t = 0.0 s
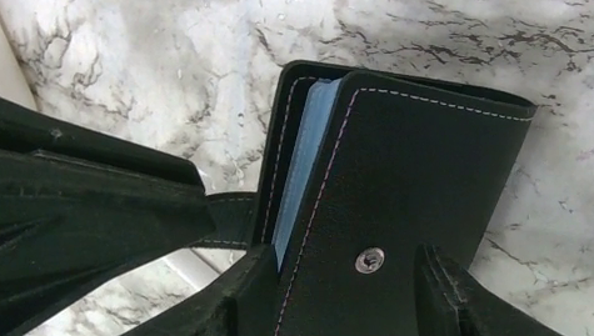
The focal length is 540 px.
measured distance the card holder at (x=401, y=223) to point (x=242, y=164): 110mm
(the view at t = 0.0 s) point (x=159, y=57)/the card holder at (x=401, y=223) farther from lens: Point (x=159, y=57)
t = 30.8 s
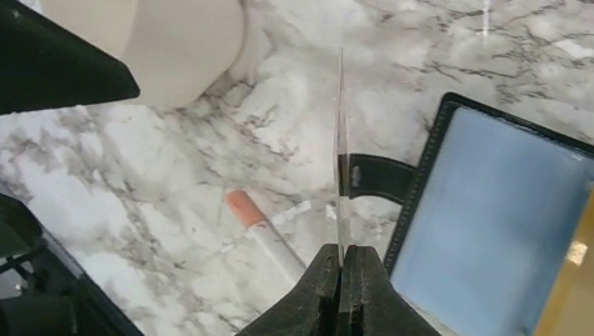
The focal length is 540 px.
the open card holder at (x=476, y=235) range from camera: 233mm
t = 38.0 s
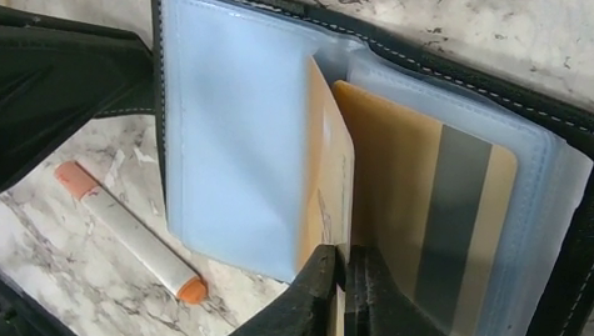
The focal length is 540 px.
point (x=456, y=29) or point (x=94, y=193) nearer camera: Point (x=456, y=29)
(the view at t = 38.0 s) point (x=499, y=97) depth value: 119mm
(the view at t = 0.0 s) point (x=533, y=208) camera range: 170mm
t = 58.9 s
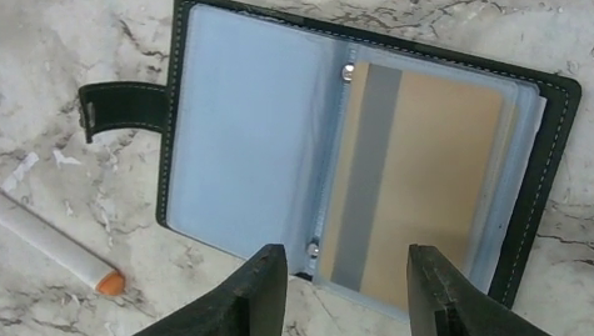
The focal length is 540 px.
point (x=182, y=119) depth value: 231mm
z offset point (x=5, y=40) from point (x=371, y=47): 96mm
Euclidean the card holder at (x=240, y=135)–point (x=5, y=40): 145mm
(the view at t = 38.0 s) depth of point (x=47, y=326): 466mm
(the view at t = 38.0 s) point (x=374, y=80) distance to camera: 135mm
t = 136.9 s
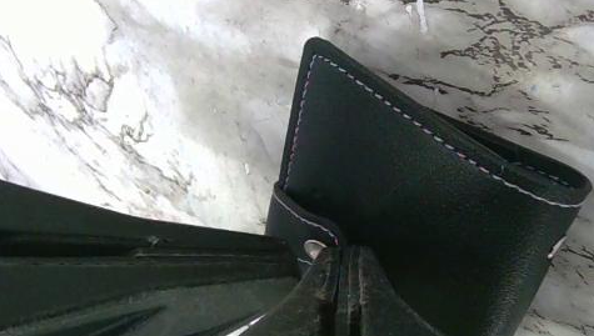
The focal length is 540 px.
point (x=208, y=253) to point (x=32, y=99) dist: 224mm
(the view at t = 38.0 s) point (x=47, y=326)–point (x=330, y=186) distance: 405mm
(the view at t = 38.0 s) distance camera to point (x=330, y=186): 142mm
